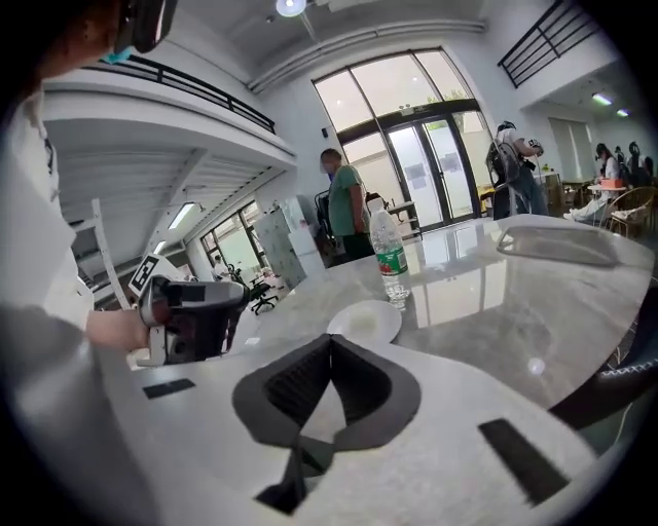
How far does the plate @ 365,322 sit from point 385,321? If something is missing from the image, reply "NOT_FOUND". Answer: 0.04 meters
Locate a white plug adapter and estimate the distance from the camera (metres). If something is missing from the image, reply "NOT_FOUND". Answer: NOT_FOUND
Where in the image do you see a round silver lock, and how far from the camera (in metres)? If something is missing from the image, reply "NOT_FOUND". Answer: NOT_FOUND
